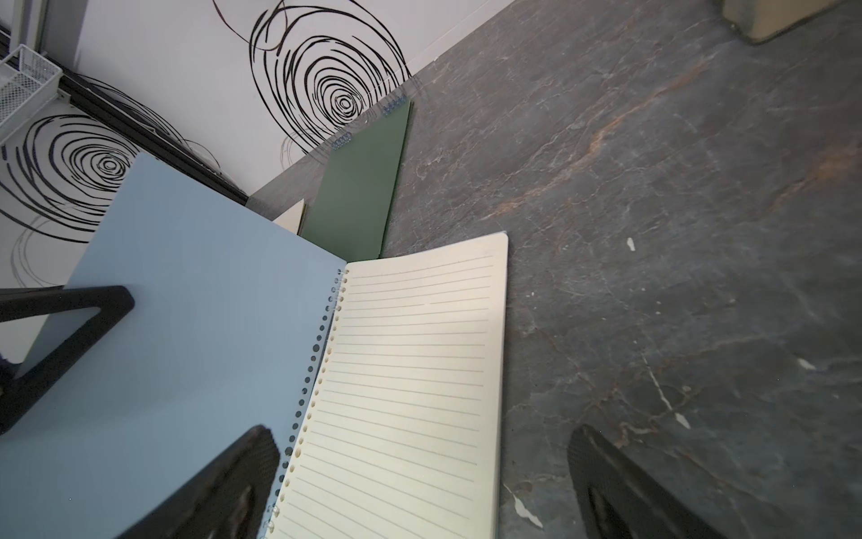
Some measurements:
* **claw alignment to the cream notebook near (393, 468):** 21 mm to the left and 118 mm down
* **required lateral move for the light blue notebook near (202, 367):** left
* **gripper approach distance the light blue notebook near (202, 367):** 106 mm
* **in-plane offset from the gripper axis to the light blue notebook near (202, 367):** 165 mm to the left and 73 mm down
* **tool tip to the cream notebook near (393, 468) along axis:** 65 mm
